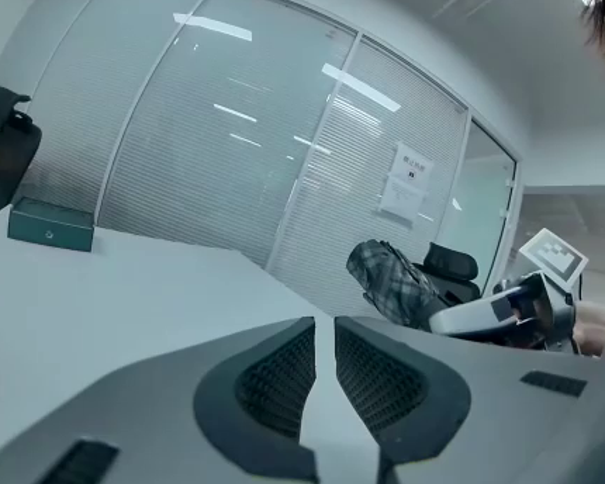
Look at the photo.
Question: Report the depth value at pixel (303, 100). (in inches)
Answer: 42.1 inches

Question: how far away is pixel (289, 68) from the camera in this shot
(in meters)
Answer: 1.012 meters

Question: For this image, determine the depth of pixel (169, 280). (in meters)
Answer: 0.553 meters

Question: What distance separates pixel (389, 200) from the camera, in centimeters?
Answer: 127.1 centimeters

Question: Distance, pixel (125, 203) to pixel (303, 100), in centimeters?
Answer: 117.9 centimeters

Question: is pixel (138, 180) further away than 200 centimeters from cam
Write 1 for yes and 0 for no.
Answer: 0

